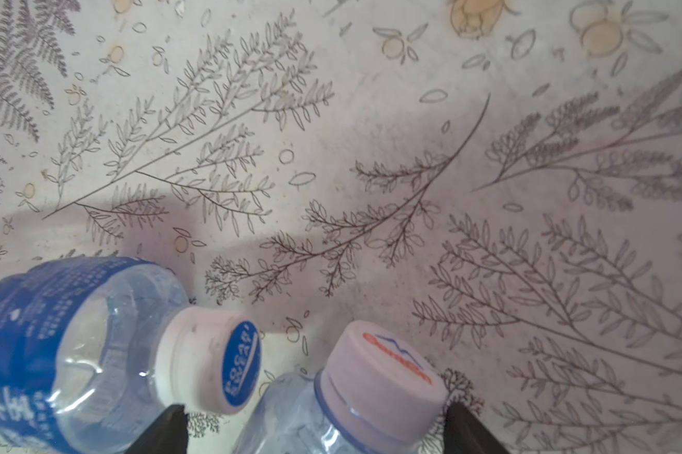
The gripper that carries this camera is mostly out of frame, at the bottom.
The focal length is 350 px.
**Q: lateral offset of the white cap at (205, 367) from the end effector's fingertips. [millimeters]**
33 millimeters to the left

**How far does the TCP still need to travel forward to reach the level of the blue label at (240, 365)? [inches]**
0.8 inches

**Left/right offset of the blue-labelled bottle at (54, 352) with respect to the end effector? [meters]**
0.076 meters to the left

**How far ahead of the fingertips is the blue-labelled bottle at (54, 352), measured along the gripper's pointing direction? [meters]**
0.011 meters

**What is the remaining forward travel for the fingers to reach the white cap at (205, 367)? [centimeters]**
1.1 centimeters

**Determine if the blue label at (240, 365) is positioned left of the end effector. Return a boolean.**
true

